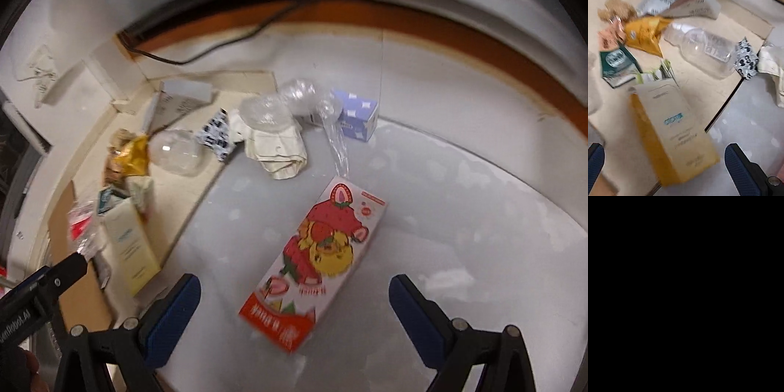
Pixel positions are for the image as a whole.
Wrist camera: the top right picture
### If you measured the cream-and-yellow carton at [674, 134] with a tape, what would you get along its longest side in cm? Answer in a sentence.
I'd guess 11.3 centimetres.

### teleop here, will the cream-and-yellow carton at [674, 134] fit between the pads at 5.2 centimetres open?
No

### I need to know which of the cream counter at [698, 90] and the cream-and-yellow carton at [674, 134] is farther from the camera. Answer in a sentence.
That's the cream counter.

